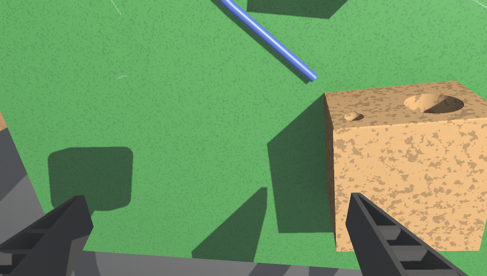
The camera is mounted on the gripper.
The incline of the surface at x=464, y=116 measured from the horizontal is 89°.
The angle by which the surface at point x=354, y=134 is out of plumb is 90°.
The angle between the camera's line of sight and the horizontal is 62°.
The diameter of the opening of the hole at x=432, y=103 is 2.3 cm.
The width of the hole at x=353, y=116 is 0.8 cm.
